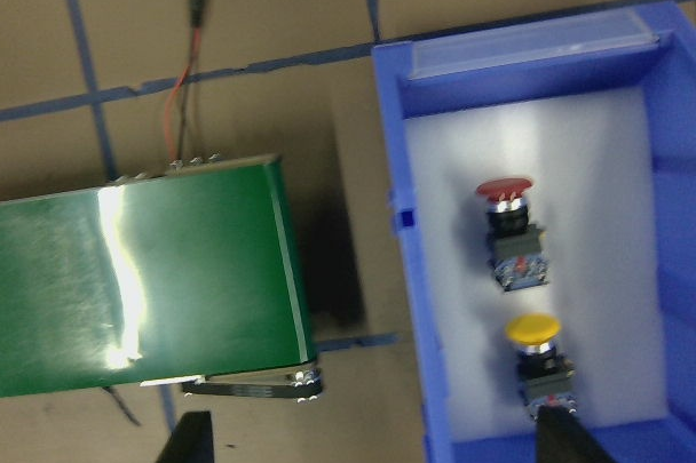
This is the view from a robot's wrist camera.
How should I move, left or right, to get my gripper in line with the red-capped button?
Right.
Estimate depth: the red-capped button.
~37 centimeters.
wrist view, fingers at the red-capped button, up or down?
Up.
